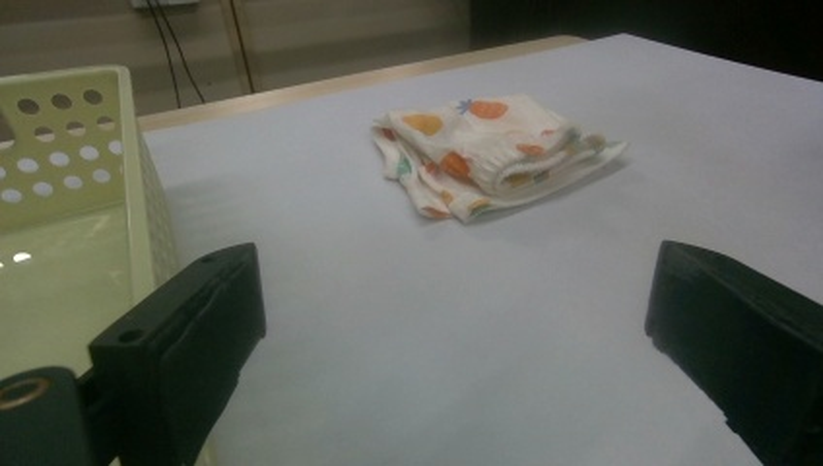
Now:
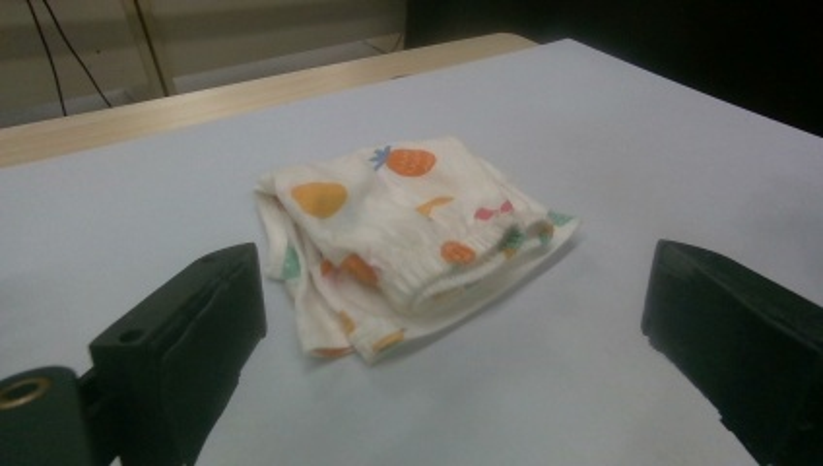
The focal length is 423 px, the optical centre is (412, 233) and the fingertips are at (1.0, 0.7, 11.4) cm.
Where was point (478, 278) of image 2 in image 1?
[545, 167]
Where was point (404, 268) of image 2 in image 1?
[490, 156]
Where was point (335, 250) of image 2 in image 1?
[437, 150]
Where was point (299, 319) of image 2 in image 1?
[413, 192]
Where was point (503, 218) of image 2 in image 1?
[564, 127]
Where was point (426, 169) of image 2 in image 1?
[500, 114]
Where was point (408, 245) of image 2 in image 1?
[491, 145]
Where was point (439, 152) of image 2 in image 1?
[511, 103]
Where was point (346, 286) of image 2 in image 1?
[444, 180]
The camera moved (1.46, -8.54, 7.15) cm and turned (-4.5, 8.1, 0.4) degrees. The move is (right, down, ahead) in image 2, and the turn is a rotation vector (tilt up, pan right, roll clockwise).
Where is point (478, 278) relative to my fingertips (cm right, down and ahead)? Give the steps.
In image 1: (545, 167)
Lens distortion: small
With the camera's turn undone = (545, 167) rotated by (4.5, -8.1, -0.4) degrees = (483, 135)
Parallax in y = 135 - 278 = -143 px
Pixels from centre = 135 - 233 = -98 px
Depth = (focal length * move down - pixels from centre * move ahead) / parallax = (423 * (-8.54) - (-98) * 7.15) / (-143) = (-3612.42 - (-700.7)) / (-143) = -2911.72 / (-143) = 20.4 cm
Right of the camera = (x - centre x) * depth / focal length = (478 - 412) * 20.4 / 423 = 3.2 cm
Down from the camera = (y - centre y) * depth / focal length = (278 - 233) * 20.4 / 423 = 2.2 cm
From the fingertips = (right, down, depth) - fingertips = (3.2, 2.2, 20.4) - (1.0, 0.7, 11.4) = (2.2, 1.5, 9.0) cm
Would the fingertips close on that exact spot? no
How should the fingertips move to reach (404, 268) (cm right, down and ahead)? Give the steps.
In image 1: (490, 156)
Lens distortion: small
With the camera's turn undone = (490, 156) rotated by (4.5, -8.1, -0.4) degrees = (429, 122)
Parallax in y = 122 - 268 = -146 px
Pixels from centre = 122 - 233 = -111 px
Depth = (focal length * move down - pixels from centre * move ahead) / parallax = (423 * (-8.54) - (-111) * 7.15) / (-146) = (-3612.42 - (-793.65)) / (-146) = -2818.77 / (-146) = 19.3 cm
Right of the camera = (x - centre x) * depth / focal length = (404 - 412) * 19.3 / 423 = -0.4 cm
Down from the camera = (y - centre y) * depth / focal length = (268 - 233) * 19.3 / 423 = 1.6 cm
From the fingertips = (right, down, depth) - fingertips = (-0.4, 1.6, 19.3) - (1.0, 0.7, 11.4) = (-1.4, 0.9, 7.9) cm
Would the fingertips close on that exact spot? no
